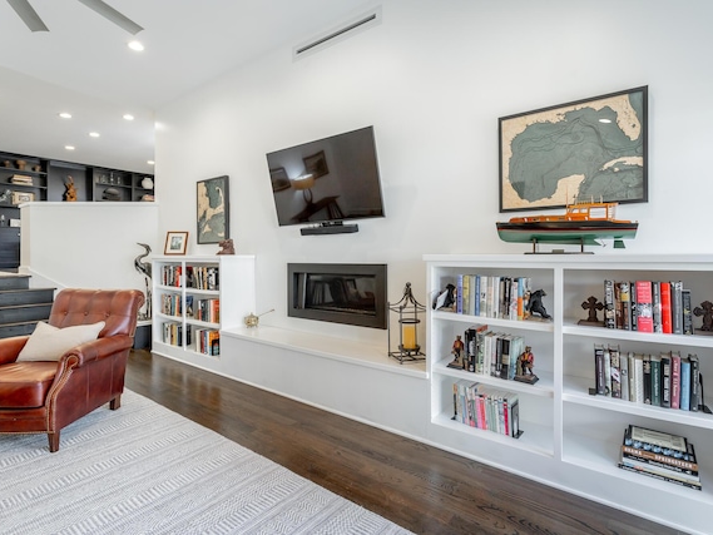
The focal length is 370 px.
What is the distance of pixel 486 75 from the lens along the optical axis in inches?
97.3

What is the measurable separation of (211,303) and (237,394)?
3.79 feet

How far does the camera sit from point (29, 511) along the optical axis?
1.77 m

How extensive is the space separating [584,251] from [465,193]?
817 millimetres

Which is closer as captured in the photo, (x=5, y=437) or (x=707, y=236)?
(x=707, y=236)

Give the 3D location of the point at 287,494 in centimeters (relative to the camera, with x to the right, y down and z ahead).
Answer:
(-34, 113, 187)

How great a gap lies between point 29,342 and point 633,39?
169 inches

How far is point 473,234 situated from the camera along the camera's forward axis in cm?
253

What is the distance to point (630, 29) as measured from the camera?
201 centimetres

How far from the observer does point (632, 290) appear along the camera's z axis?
5.86 feet

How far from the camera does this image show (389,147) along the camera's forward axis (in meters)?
2.93

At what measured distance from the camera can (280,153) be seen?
3.40 m

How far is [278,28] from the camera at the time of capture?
336cm

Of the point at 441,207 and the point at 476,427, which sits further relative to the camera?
the point at 441,207

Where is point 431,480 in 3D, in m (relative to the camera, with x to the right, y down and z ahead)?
(0.40, 1.12, 1.97)

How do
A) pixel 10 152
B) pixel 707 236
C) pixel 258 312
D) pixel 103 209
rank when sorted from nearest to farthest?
pixel 707 236 < pixel 258 312 < pixel 103 209 < pixel 10 152

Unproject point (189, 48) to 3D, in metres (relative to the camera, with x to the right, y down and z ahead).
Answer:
(-1.63, -2.15, 3.69)

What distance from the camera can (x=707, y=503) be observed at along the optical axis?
156cm

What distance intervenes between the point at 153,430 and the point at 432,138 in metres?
2.82

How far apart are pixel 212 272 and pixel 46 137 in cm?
520

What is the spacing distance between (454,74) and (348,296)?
1.88m

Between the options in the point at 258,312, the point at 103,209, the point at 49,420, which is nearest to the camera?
the point at 49,420

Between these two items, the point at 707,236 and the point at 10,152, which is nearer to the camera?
the point at 707,236
